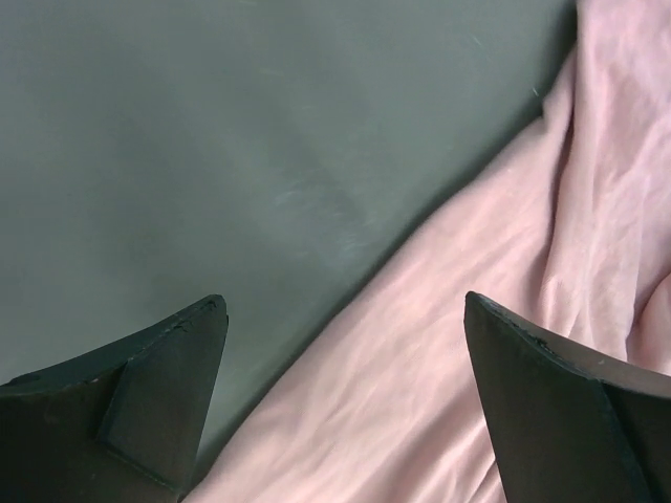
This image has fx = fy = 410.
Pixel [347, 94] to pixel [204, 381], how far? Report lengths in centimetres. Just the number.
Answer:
13.4
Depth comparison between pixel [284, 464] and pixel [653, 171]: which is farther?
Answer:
pixel [653, 171]
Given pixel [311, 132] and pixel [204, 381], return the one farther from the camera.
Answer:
pixel [311, 132]
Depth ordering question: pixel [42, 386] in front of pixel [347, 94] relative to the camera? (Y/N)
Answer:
Y.
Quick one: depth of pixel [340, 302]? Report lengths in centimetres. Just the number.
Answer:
19.5
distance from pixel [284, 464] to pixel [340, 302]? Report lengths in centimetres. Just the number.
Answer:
7.7
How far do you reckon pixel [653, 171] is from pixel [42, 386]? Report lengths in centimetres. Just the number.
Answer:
31.0
